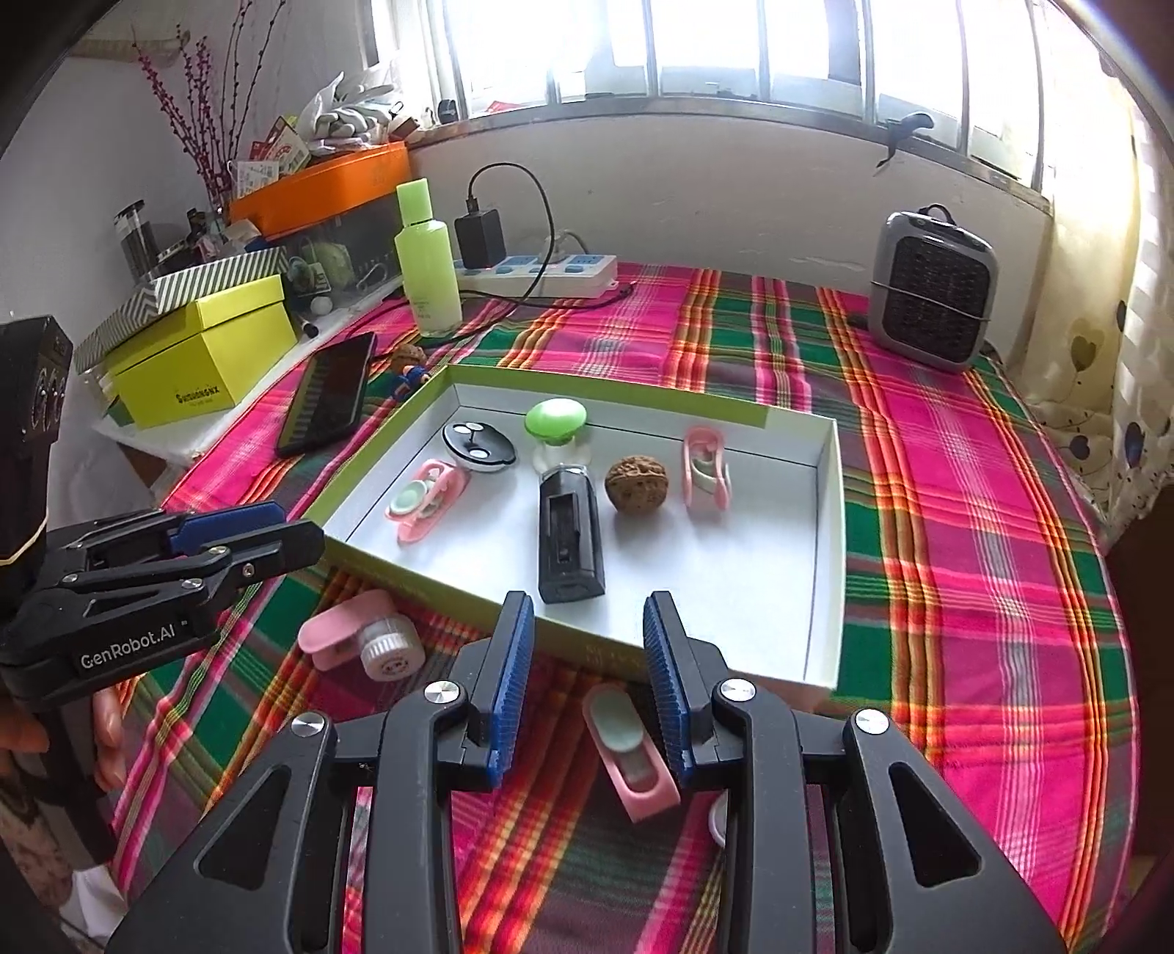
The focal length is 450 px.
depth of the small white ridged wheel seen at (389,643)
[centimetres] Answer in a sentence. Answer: The small white ridged wheel seen at (389,643) sits 15.7 cm from the camera.
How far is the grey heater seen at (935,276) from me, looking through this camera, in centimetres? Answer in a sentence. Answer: From the lens, the grey heater seen at (935,276) is about 25.6 cm away.
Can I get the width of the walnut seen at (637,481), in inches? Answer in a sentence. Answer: The walnut seen at (637,481) is roughly 1.2 in across.
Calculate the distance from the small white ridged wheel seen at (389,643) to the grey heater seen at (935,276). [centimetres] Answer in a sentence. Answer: distance from the small white ridged wheel seen at (389,643) to the grey heater seen at (935,276) is roughly 44.8 cm
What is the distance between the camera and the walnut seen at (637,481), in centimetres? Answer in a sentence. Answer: The depth of the walnut seen at (637,481) is 20.9 cm.
